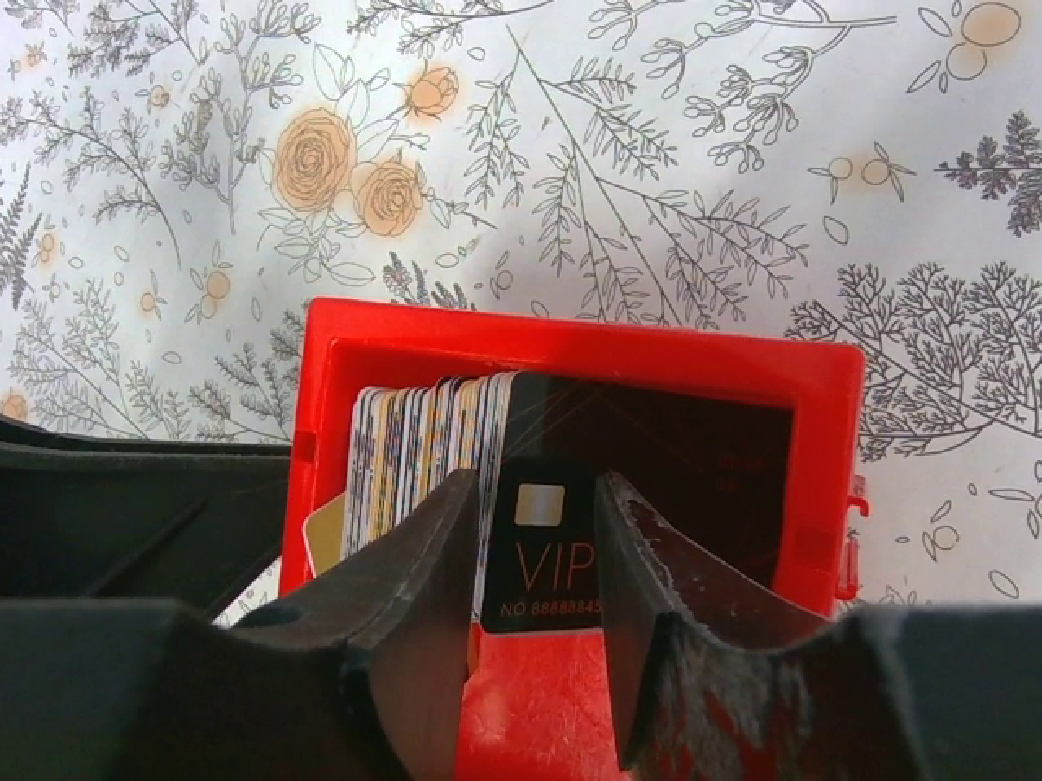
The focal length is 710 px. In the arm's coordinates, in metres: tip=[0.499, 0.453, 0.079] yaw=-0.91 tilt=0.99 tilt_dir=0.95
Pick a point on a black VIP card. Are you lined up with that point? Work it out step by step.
Black VIP card: pixel (694, 448)
Where the gripper would land if it went straight down: (536, 485)
Error right in the picture ≈ 0.031 m
Error up in the picture ≈ 0.007 m
Picture right, in the arm's axes = (cos(yaw), sin(yaw)) = (cos(-0.91), sin(-0.91)) = (0.614, -0.790)
Picture up, in the arm's axes = (-sin(yaw), cos(yaw)) = (0.790, 0.614)
Move = error right × picture right + error up × picture up = 0.031 × (0.614, -0.790) + 0.007 × (0.790, 0.614) = (0.025, -0.020) m
New position = tip + move = (0.499, 0.453) + (0.025, -0.020) = (0.524, 0.433) m
Length of the move = √(0.025² + (-0.020)²) = 0.032 m
Lined up (within 0.02 m)? 0.032 ≥ 0.02, so no
